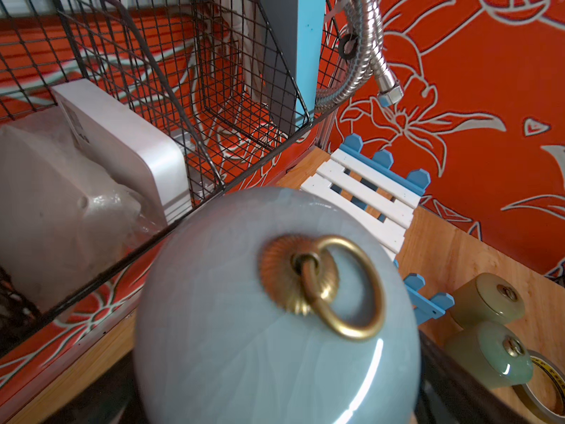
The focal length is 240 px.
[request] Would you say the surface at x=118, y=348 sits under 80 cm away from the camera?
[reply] Yes.
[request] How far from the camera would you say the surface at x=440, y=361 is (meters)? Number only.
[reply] 0.075
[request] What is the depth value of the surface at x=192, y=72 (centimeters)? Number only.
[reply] 29.2
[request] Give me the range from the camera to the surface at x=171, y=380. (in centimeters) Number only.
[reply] 5.5
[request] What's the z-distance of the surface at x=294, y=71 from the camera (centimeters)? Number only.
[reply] 21.1
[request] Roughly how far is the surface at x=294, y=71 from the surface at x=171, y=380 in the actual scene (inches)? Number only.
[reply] 8.7
